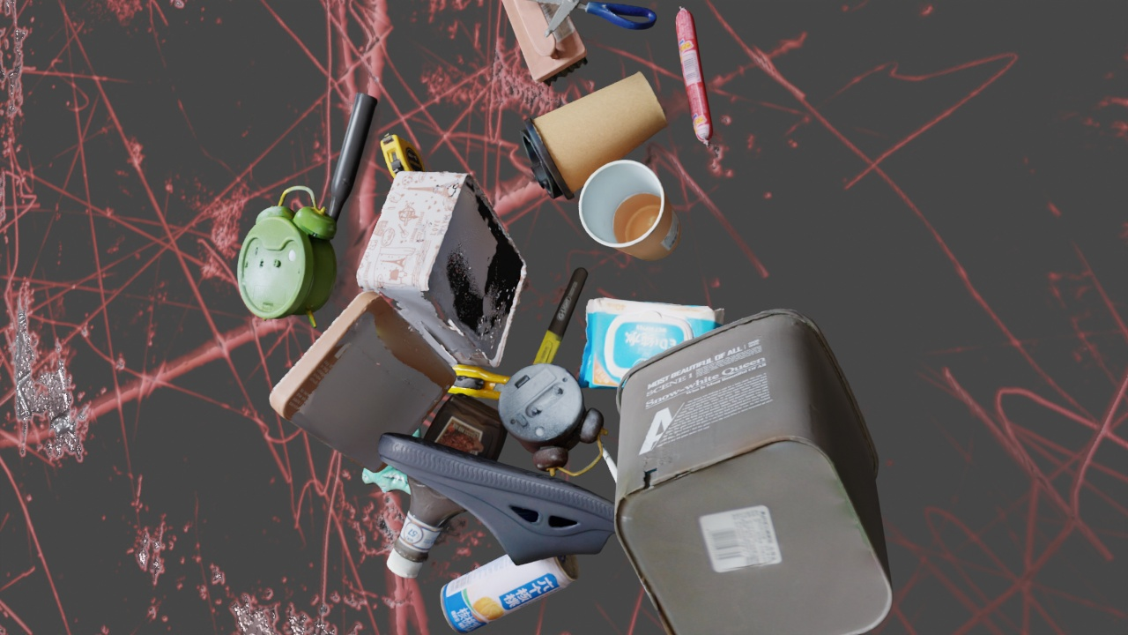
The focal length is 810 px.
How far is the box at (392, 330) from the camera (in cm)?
76.9
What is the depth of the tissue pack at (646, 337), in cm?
77.8
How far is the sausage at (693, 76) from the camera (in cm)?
81.9
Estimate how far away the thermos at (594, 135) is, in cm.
81.8
